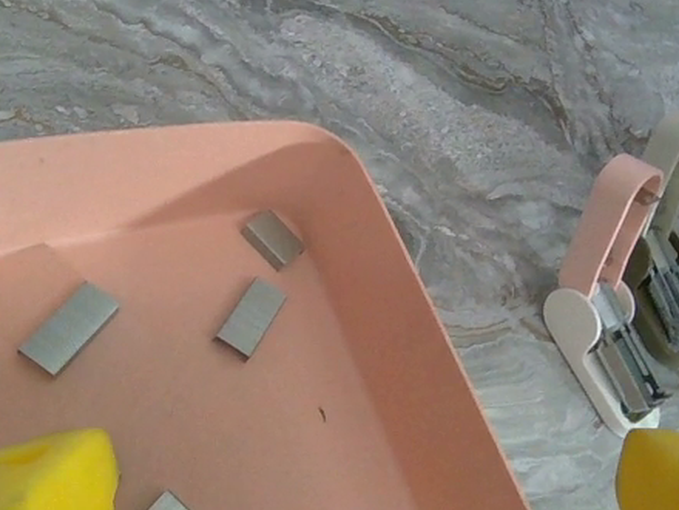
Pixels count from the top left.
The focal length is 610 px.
I'd like to know which is nearer the camera: the counter at x=321, y=3 or the pink stapler at x=608, y=258. pink stapler
Relative to the camera, is pixel x=539, y=374 nearer than pixel x=280, y=125? True or false? False.
How far do you reckon the counter at x=321, y=3 is from the salmon-pink tray at x=381, y=212, in m? Number only. 0.16
What's the camera depth reading for the salmon-pink tray at x=381, y=212, in m? Number only. 0.19
